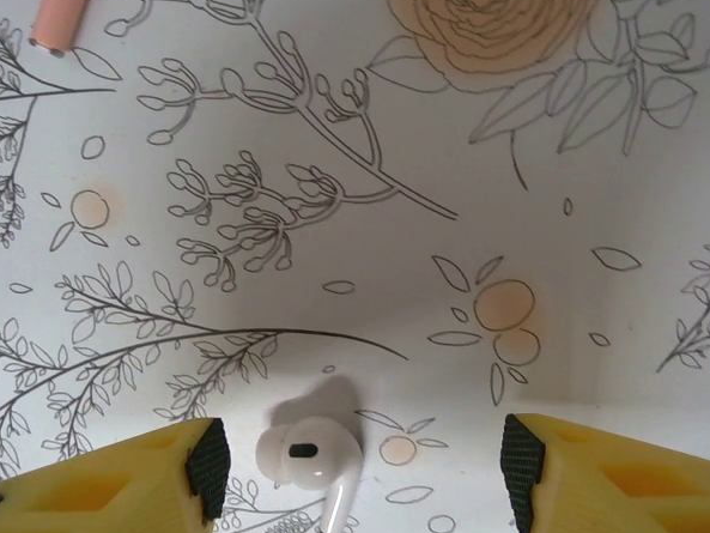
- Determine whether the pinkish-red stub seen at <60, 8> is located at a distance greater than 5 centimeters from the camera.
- yes
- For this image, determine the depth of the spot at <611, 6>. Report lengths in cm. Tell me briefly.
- Relative to the camera, the spot at <611, 6> sits at a depth of 8.4 centimeters.
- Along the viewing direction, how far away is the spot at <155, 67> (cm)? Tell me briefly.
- The spot at <155, 67> appears at a camera distance of 9.6 centimeters.
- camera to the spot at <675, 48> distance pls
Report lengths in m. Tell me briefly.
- Looking through the camera, the spot at <675, 48> is about 0.084 meters away.
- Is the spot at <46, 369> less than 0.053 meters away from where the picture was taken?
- no
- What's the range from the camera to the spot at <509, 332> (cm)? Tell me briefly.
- From the viewpoint of this photo, the spot at <509, 332> is 10.0 centimeters away.
